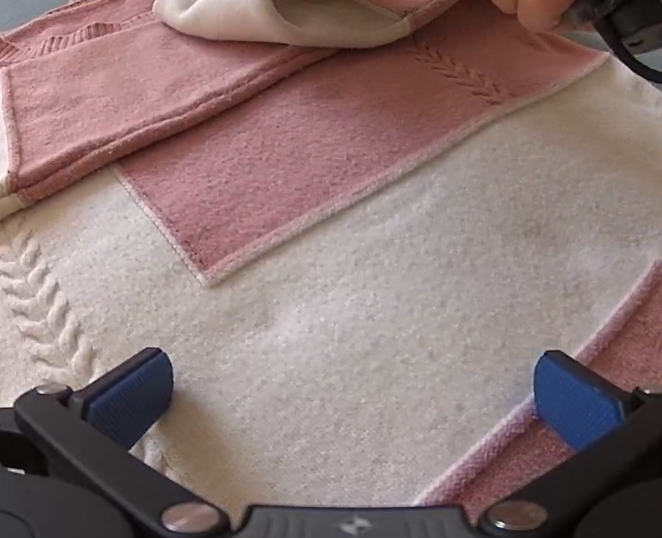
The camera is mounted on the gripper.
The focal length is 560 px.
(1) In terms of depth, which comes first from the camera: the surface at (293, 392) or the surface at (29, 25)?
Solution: the surface at (293, 392)
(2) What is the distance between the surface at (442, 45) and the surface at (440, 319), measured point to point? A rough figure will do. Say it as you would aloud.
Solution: nineteen centimetres
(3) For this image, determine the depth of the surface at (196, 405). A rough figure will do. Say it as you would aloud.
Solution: fifteen centimetres
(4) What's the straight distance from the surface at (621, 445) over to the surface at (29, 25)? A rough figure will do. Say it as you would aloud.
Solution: thirty-nine centimetres
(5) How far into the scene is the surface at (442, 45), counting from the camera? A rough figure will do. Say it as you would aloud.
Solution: thirty centimetres
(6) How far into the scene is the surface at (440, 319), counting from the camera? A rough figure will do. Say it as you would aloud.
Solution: seventeen centimetres
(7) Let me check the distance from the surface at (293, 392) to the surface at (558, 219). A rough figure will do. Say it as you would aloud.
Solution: thirteen centimetres
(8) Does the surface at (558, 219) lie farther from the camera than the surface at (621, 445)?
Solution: yes
